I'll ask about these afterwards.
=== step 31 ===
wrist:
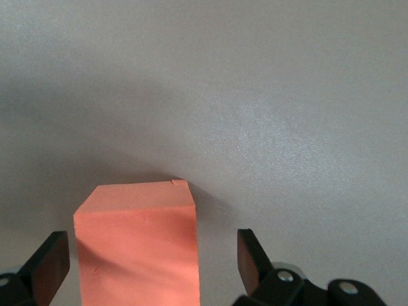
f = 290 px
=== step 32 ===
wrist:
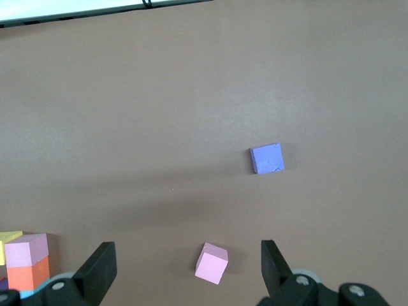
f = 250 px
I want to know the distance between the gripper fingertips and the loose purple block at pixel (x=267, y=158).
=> ~0.413 meters
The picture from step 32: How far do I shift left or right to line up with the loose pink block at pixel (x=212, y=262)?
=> right: 0.029 meters
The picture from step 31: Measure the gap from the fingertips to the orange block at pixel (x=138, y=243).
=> ~0.019 meters
